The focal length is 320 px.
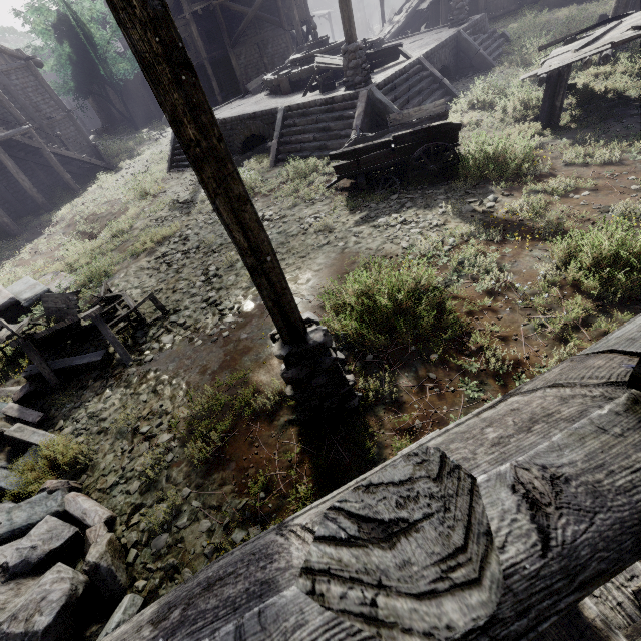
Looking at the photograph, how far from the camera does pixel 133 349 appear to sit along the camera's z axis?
20.6 feet

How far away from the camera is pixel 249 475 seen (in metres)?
3.80

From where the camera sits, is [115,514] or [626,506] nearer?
[626,506]

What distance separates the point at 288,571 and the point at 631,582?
9.40ft

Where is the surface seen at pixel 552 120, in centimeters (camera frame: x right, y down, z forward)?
(589, -508, 814)

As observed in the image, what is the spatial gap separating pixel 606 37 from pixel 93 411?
13.4m

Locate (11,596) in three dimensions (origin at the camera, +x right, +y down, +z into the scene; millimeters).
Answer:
(-2943, 2628, 3053)

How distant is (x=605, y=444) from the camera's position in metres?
0.82

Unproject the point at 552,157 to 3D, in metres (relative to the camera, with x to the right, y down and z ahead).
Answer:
(5.21, -3.65, 7.20)

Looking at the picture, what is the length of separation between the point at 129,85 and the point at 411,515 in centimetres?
4935

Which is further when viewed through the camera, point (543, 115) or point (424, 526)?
point (543, 115)

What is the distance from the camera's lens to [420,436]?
3.58m

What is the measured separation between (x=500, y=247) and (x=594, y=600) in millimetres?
4727

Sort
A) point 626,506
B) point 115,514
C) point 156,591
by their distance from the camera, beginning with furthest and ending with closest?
point 115,514 → point 156,591 → point 626,506

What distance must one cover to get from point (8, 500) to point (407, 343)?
5977mm

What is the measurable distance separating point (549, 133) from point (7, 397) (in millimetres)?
13558

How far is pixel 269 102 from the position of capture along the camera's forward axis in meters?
14.8

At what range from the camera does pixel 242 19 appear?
25891 mm

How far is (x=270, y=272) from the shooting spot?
2.83 meters

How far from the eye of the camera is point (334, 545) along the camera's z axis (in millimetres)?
853

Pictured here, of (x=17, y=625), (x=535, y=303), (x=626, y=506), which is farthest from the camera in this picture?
(x=535, y=303)

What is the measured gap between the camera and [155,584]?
3232 millimetres
